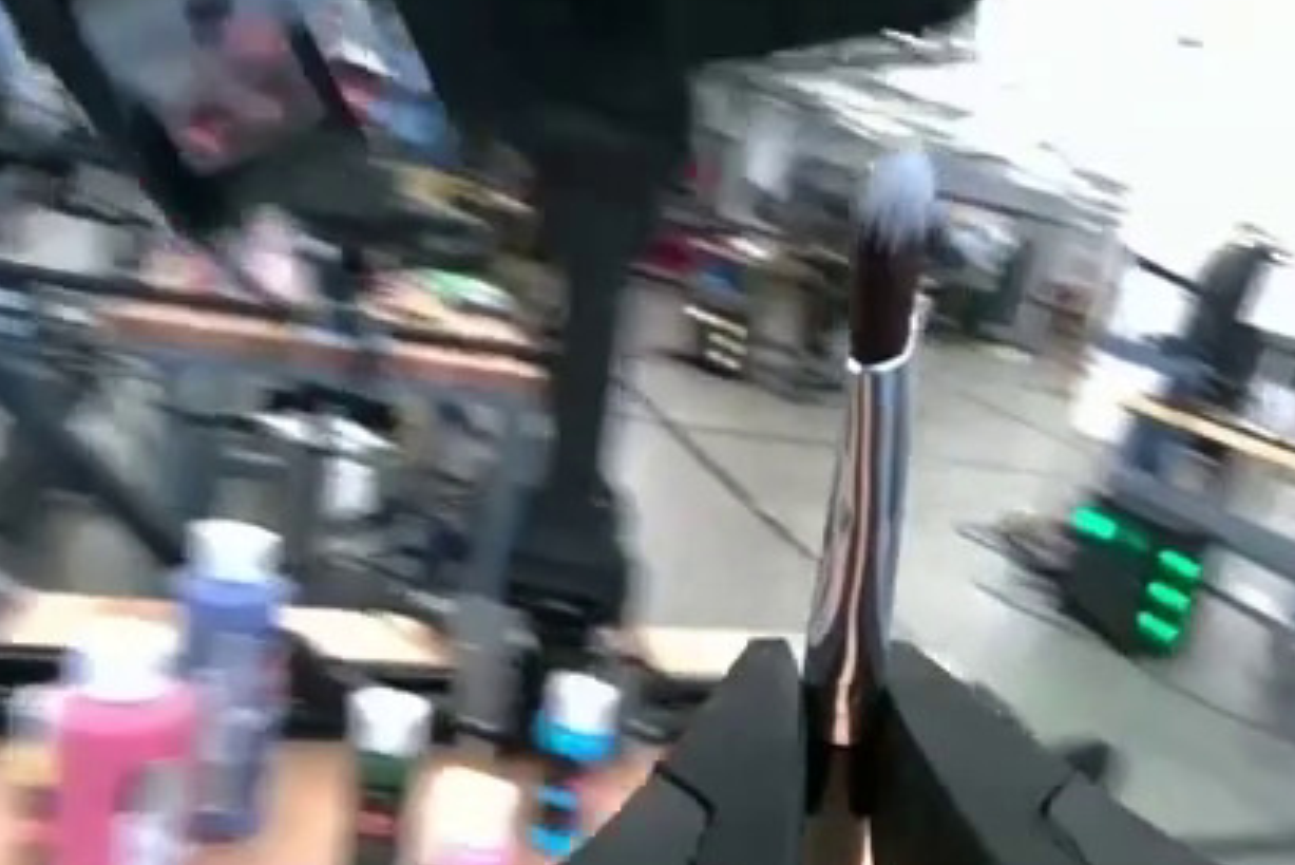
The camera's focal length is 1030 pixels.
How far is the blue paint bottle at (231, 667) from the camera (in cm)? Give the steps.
Physical span ≈ 16.8 cm
Edges: (231, 521), (231, 838)
Span in the image = 838 - 521 = 317 px
Depth = focal length × physical span / span in the image = 1030 × 16.8 / 317 = 54.6 cm
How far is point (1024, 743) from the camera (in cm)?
8.0
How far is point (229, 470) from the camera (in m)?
3.07
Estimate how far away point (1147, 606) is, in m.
3.66
